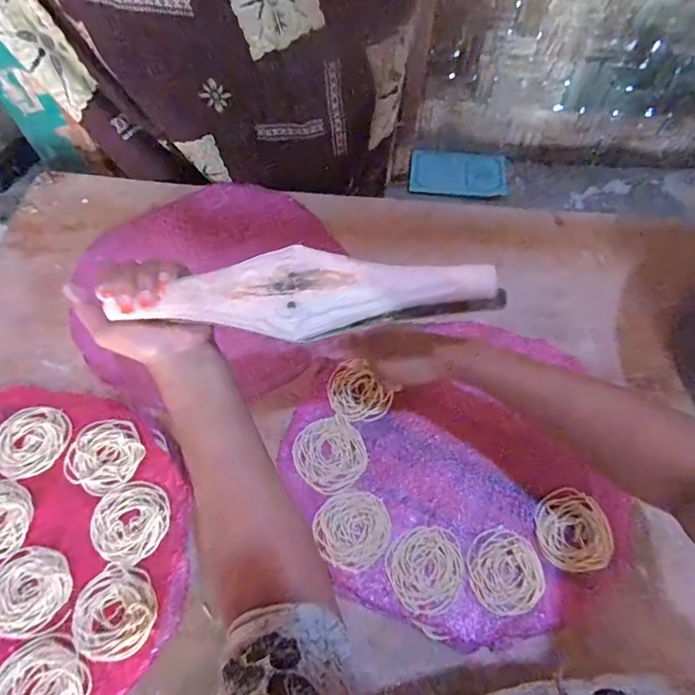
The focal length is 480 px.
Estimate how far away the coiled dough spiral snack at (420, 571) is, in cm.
47.4
